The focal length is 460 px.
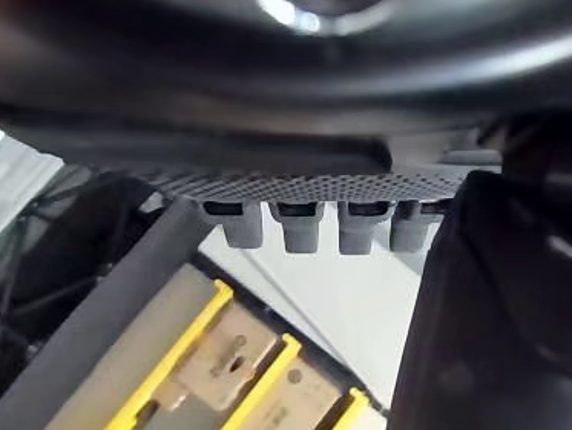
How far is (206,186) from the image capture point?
0.293ft

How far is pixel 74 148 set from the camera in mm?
61

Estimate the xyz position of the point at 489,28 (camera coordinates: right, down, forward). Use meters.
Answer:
(0.018, -0.016, 0.041)

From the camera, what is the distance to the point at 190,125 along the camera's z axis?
5.4 cm

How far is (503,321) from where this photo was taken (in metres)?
0.048

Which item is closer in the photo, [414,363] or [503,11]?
[503,11]

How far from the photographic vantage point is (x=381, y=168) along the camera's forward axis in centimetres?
6.7

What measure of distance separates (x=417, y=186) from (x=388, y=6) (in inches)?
1.71

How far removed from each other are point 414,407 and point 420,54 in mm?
44

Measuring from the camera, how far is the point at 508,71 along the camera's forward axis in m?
0.043

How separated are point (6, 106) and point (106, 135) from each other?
0.034 ft

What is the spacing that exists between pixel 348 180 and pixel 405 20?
0.039 m

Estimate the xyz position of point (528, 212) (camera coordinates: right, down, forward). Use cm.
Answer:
(2.6, 0.0, 4.8)

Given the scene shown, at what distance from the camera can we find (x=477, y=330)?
5.0 cm

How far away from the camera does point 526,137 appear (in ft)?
0.164

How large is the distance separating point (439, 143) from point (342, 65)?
0.69 inches

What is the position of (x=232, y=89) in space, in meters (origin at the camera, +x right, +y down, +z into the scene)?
(-0.005, -0.012, 0.049)

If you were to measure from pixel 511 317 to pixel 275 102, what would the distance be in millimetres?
34

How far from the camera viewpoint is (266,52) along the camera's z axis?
0.047 meters
